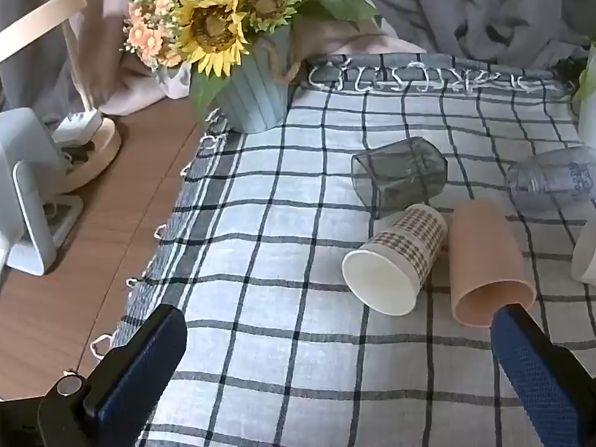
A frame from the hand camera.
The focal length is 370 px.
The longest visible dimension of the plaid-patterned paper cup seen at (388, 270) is 4.2 inches.
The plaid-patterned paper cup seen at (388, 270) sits 11.6 inches from the camera.
